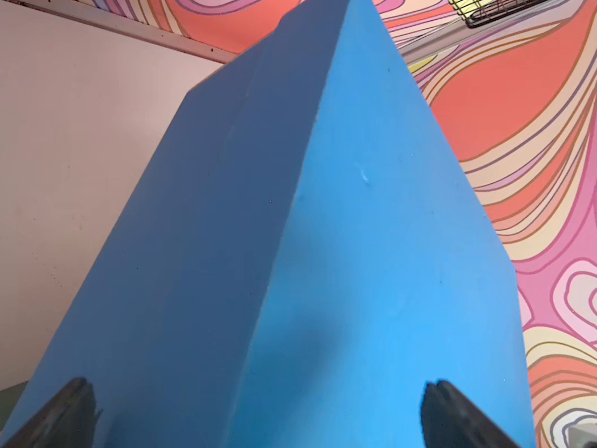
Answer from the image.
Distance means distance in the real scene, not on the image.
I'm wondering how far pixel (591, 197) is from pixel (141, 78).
71 centimeters.
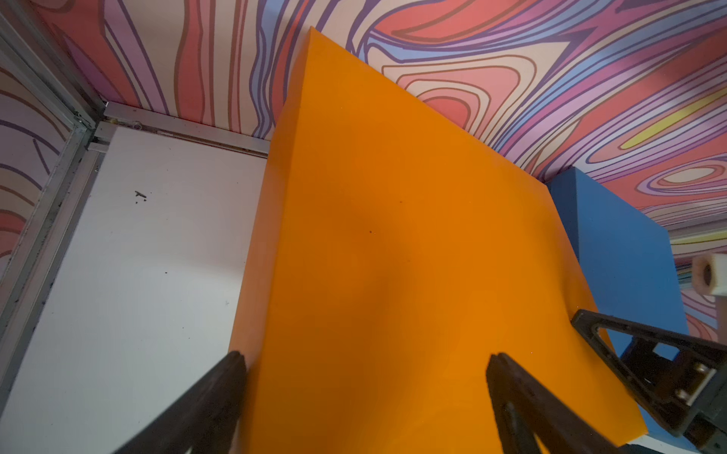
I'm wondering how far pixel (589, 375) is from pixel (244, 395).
28 centimeters.
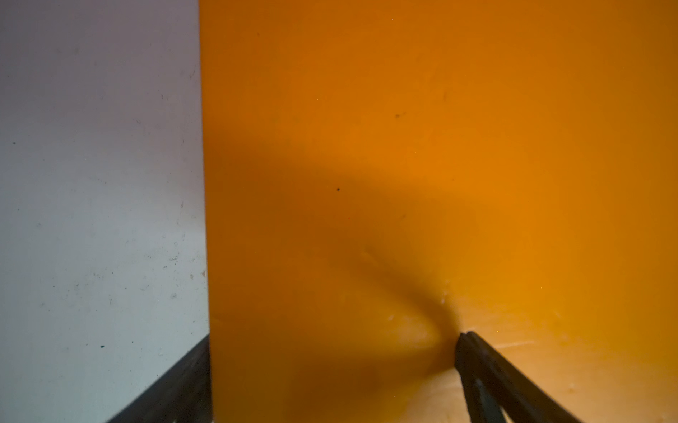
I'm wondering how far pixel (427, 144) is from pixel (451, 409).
11 centimeters.
